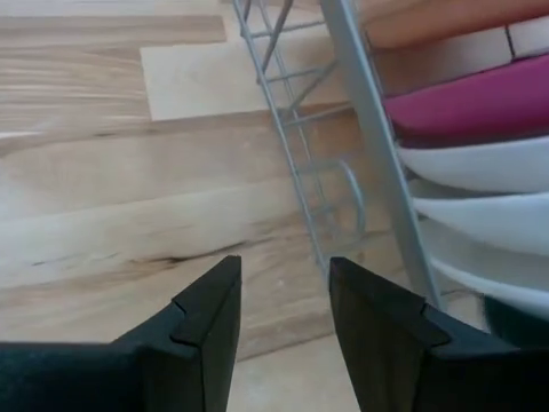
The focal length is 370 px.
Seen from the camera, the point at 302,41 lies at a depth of 25 centimetres.
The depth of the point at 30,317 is 19 centimetres.
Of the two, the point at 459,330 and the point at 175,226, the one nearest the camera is the point at 459,330.
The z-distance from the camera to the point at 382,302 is 7 centimetres.
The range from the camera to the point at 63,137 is 20 centimetres.
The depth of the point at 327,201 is 25 centimetres.
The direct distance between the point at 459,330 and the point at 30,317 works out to 21 centimetres.
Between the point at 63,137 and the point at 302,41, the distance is 16 centimetres.
